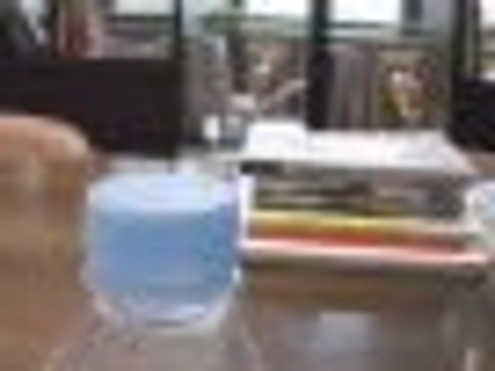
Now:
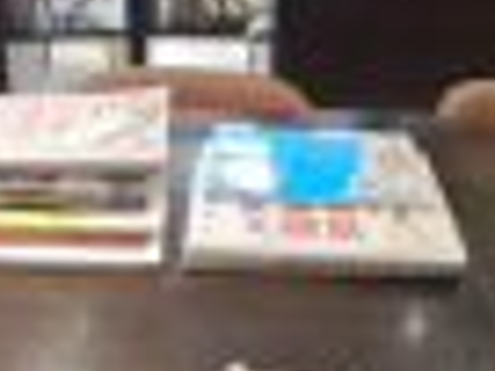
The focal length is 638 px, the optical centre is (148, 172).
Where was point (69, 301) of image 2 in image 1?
[406, 294]
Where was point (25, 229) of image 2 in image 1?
[339, 229]
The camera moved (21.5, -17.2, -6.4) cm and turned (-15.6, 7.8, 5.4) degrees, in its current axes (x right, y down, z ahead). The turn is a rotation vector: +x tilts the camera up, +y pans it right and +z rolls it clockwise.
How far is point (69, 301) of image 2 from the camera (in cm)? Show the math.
Same point in image 1: (406, 294)
Lens distortion: too large to triangulate
Depth ≈ 57.3 cm
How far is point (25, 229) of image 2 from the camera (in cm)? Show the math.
Same point in image 1: (339, 229)
Lens distortion: too large to triangulate
Depth ≈ 63.0 cm
